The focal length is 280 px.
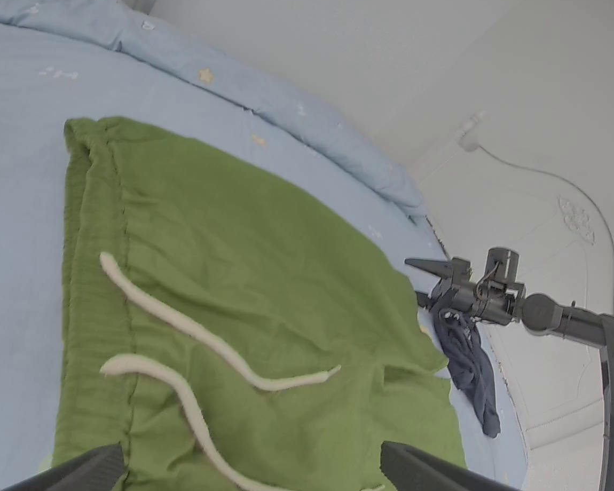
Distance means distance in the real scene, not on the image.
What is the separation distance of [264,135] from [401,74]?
5.128ft

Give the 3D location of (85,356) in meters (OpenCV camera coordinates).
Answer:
(-0.094, 0.045, 0.087)

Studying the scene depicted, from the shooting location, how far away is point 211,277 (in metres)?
0.17

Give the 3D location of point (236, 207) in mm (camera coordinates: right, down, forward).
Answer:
(-67, -38, 265)

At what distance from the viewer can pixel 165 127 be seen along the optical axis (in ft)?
1.04

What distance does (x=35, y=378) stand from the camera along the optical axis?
8.1cm

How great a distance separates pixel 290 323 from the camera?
0.21 m

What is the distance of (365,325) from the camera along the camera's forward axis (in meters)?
0.31

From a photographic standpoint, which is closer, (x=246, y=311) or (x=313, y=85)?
(x=246, y=311)

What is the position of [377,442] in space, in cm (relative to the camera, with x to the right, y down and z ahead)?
(7.1, 16.8, 20.6)

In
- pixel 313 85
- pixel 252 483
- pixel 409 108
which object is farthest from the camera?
pixel 409 108

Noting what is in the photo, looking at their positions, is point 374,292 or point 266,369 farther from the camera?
point 374,292

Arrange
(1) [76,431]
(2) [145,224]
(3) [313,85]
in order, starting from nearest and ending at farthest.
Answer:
1. (1) [76,431]
2. (2) [145,224]
3. (3) [313,85]

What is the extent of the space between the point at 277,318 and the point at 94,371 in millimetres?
125

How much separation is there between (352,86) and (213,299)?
181.5cm

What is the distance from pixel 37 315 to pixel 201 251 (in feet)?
0.36

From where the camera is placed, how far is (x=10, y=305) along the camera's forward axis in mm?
91

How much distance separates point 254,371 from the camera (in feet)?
0.54

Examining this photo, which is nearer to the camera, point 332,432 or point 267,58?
point 332,432

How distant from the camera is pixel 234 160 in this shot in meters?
0.28

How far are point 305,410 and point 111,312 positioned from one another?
0.467 ft

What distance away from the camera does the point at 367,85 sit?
165.8 centimetres

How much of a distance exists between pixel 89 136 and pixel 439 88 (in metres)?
2.00
